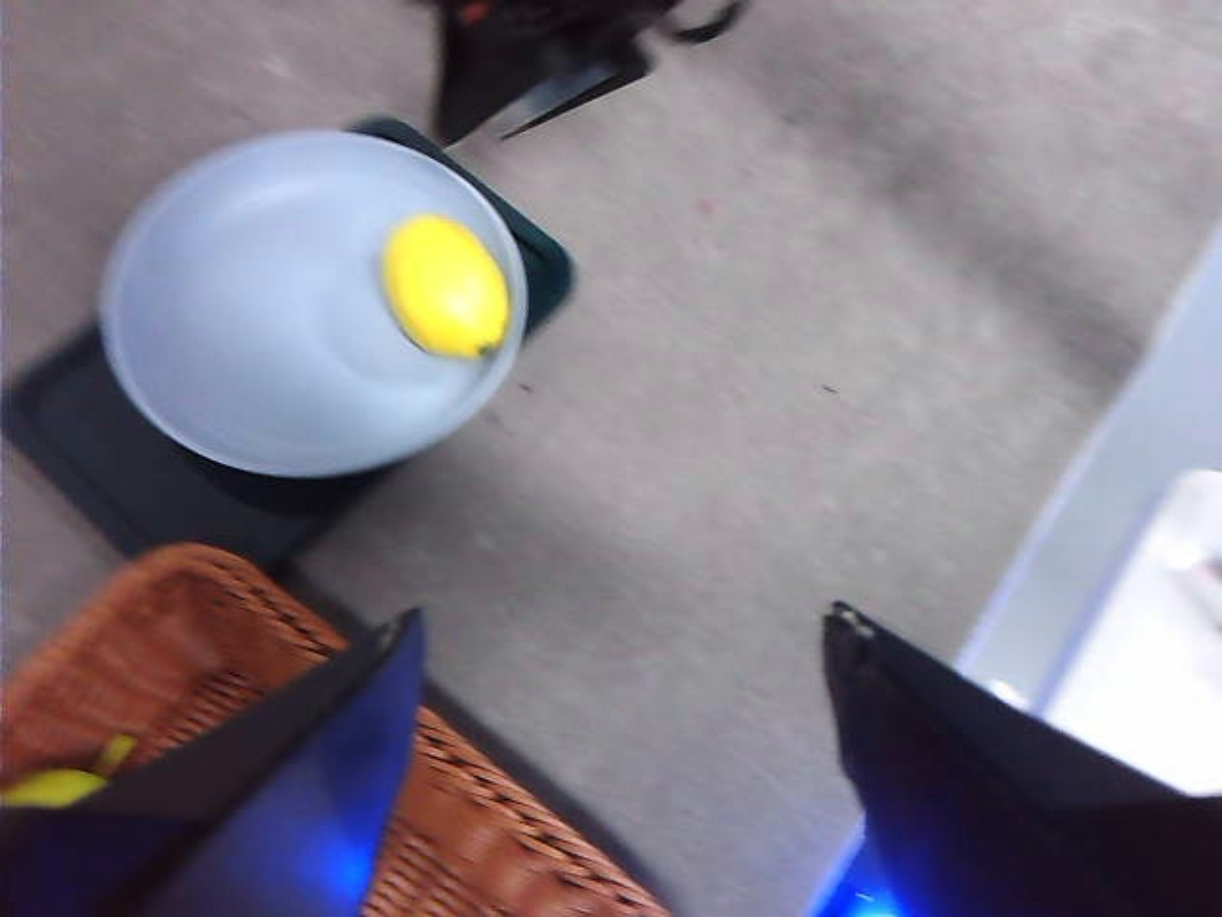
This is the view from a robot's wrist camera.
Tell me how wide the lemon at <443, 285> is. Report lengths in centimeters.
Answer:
5.9 cm
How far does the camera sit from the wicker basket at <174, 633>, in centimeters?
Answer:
36.9 cm
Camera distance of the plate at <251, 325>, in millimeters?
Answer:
459 mm
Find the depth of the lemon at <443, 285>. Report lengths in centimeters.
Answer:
42.2 cm
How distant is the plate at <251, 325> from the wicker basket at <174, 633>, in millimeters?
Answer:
170 mm
